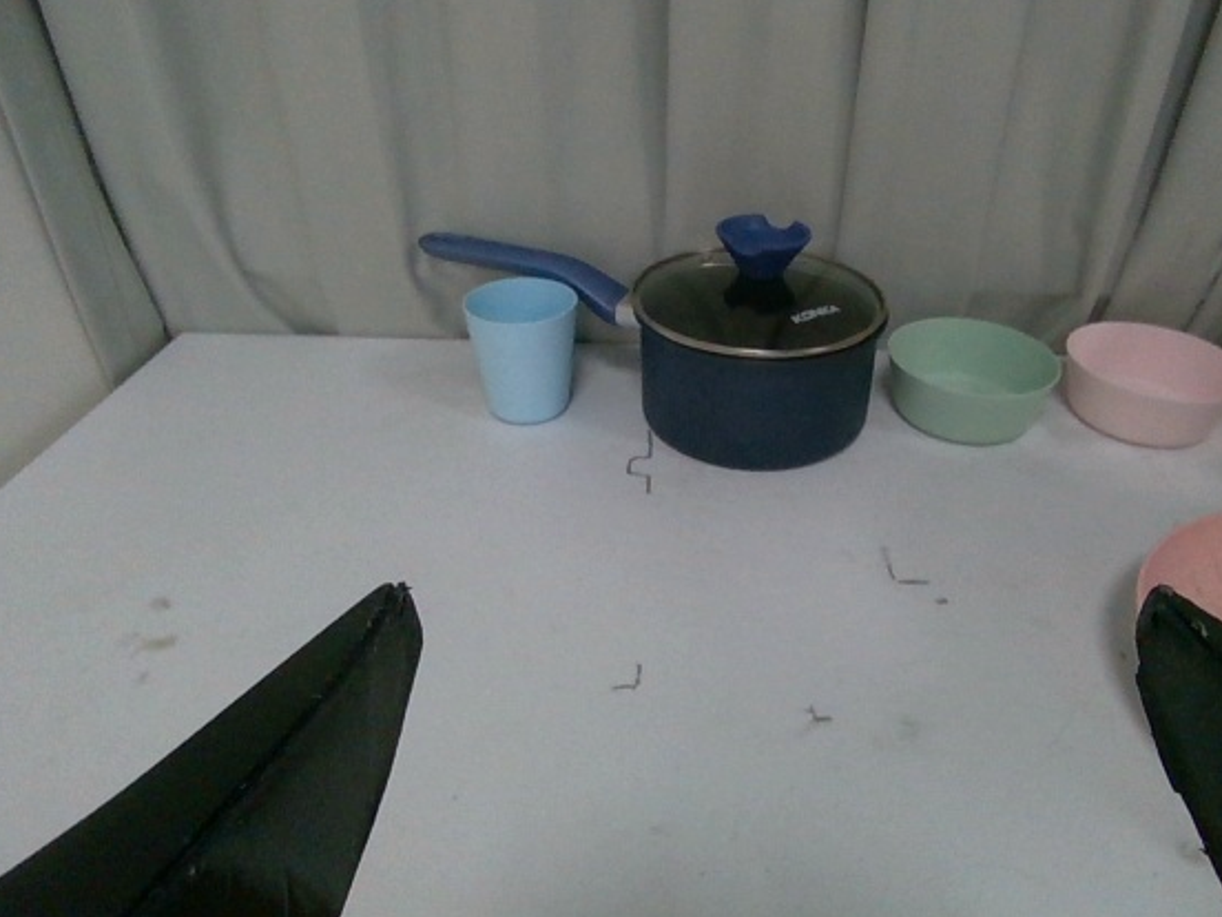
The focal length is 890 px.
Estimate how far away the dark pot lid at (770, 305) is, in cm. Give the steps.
Real size ≈ 16.6 cm
Edge pixels: (631, 298), (885, 312)
Apparent size = √((885 - 631)² + (312 - 298)²) = 254 px
Distance from the camera = focal length · real size / apparent size = 890 · 16.6 / 254 = 58.2 cm
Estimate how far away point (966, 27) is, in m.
0.561
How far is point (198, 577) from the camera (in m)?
0.492
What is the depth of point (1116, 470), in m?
0.596
